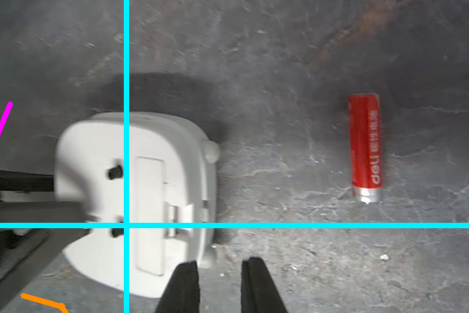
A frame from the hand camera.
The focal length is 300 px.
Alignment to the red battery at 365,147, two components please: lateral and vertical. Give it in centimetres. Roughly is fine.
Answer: 7 to the right, then 1 up
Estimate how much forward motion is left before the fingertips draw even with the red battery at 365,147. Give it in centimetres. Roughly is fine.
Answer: 6
